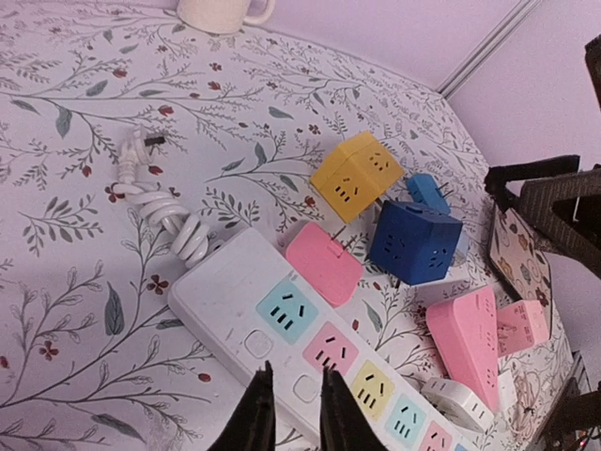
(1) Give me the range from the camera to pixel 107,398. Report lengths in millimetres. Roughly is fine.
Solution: Approximately 147 millimetres
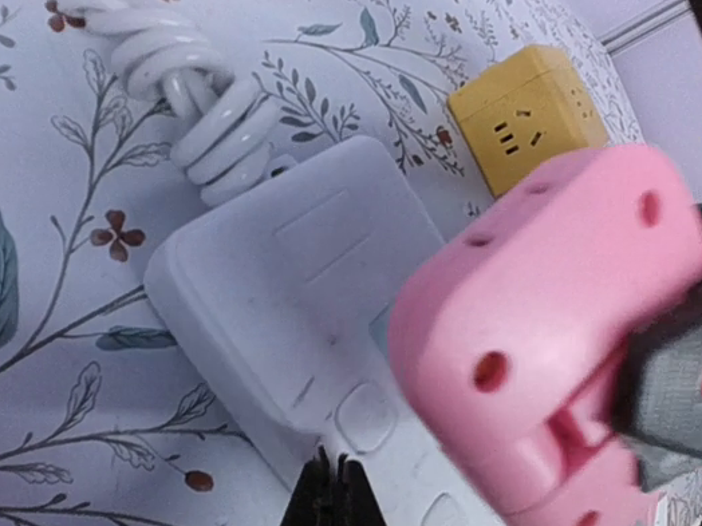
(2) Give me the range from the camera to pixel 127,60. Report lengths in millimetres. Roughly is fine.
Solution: Approximately 104 millimetres
